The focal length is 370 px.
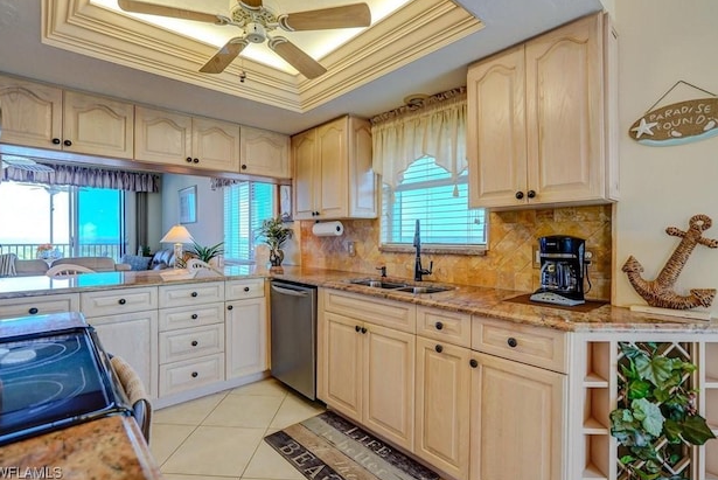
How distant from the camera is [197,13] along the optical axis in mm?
1541

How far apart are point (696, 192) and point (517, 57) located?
1.01 meters

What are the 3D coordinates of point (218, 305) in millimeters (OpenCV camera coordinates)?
(-1084, 504, 2823)

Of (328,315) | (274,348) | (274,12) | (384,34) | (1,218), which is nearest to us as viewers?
(274,12)

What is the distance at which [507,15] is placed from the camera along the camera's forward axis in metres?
1.66

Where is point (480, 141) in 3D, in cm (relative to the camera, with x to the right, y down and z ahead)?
(68, -55, 207)

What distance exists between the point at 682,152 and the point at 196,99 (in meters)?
2.80

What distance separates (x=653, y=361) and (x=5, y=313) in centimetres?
313

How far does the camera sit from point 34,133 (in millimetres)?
2243

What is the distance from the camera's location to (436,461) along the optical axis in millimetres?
1843

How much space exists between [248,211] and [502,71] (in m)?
3.84

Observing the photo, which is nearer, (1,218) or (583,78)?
(583,78)

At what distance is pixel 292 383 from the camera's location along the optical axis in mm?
2796

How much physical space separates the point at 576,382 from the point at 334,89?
2.19m

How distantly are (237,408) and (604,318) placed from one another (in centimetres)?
234

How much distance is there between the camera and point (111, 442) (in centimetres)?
54

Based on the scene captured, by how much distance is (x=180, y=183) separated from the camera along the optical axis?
722 centimetres

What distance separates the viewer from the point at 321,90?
263cm

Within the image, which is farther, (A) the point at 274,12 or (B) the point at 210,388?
(B) the point at 210,388

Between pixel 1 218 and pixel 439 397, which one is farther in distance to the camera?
pixel 1 218

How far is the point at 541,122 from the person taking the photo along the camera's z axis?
1.82 metres

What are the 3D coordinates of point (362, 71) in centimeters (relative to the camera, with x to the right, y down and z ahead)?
(2, -105, 229)

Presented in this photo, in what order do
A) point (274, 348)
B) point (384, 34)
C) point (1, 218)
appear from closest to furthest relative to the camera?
1. point (384, 34)
2. point (274, 348)
3. point (1, 218)
